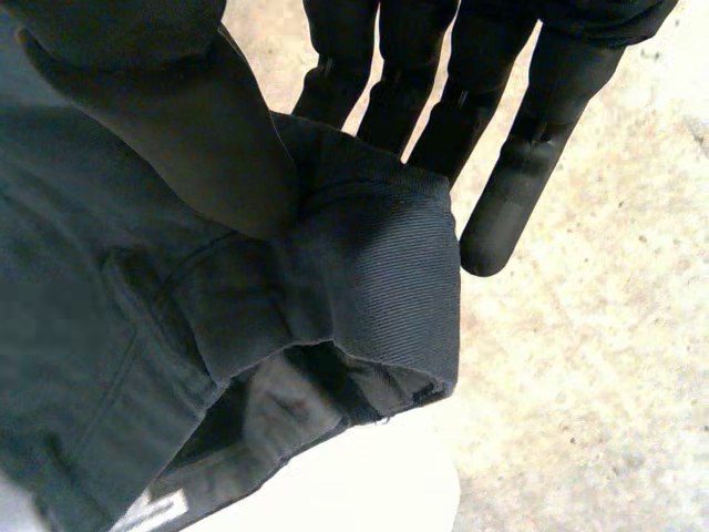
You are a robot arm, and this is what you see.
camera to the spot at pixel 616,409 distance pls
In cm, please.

67.2 centimeters.

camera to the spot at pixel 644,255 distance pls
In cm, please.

62.7 centimeters.

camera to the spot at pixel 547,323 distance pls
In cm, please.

69.3 centimeters.

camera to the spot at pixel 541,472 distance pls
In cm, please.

73.2 centimeters.

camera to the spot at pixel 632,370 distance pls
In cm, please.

65.6 centimeters.

